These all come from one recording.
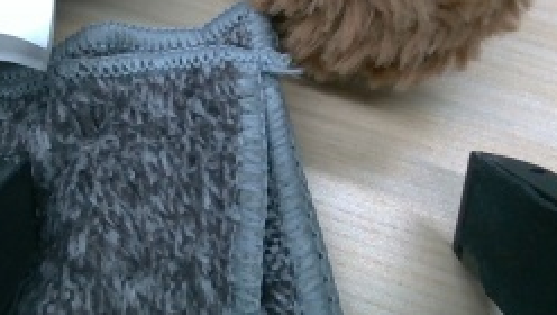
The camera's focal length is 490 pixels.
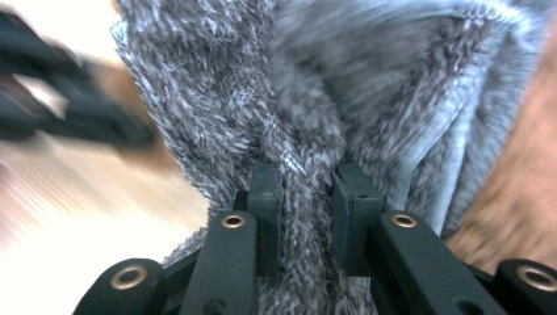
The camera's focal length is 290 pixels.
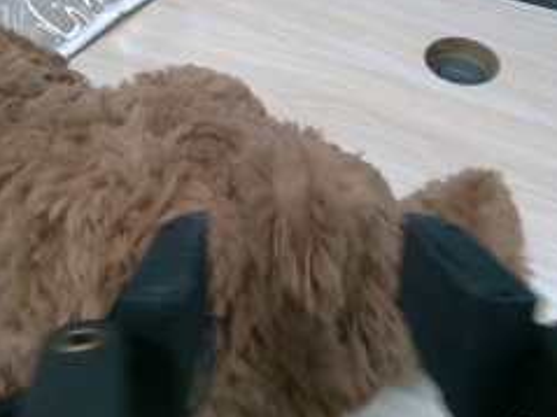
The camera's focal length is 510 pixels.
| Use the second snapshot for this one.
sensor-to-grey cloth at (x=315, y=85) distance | 9.5 cm |
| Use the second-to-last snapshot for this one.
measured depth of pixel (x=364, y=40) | 9.4 cm |
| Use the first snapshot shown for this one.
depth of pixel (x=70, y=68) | 9.8 cm |
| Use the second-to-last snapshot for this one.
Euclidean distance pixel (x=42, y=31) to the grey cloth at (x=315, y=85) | 25.9 cm |
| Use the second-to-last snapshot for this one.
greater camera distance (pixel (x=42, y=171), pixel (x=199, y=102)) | Pixel (x=42, y=171) |
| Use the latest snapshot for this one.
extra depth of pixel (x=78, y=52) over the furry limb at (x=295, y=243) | 24.2 cm |
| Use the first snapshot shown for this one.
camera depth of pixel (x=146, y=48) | 10.2 cm |
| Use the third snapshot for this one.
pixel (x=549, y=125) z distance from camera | 31.5 cm |
